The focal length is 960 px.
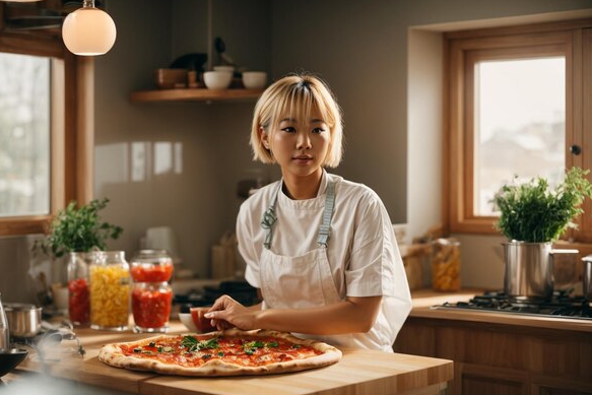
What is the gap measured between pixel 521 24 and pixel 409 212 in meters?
1.01

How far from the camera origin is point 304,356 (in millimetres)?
2780

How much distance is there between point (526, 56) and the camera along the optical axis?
4519 millimetres

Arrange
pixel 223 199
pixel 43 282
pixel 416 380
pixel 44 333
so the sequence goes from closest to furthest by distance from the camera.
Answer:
1. pixel 416 380
2. pixel 44 333
3. pixel 43 282
4. pixel 223 199

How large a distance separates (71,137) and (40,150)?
0.15 m

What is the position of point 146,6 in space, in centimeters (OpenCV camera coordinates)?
(-71, -91, 458)

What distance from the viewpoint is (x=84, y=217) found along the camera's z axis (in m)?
3.99

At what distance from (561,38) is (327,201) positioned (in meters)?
1.81

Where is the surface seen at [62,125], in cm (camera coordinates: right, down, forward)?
(-105, -33, 433)

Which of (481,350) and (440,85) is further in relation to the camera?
(440,85)

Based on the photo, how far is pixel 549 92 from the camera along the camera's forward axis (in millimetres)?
4485

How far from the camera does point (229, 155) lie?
4.97 meters

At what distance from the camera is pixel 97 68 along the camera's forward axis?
4328mm

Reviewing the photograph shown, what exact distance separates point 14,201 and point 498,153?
228 centimetres

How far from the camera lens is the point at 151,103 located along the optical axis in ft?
15.1

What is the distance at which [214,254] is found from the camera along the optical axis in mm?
4856

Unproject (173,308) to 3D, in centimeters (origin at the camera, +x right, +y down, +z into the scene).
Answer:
(-52, 47, 404)

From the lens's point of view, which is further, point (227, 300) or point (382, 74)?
point (382, 74)

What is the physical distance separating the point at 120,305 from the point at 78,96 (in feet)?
3.78

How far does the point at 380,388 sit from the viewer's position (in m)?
2.60

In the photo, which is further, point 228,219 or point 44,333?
point 228,219

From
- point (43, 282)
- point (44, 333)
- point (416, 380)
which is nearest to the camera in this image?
point (416, 380)

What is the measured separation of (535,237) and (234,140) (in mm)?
1666
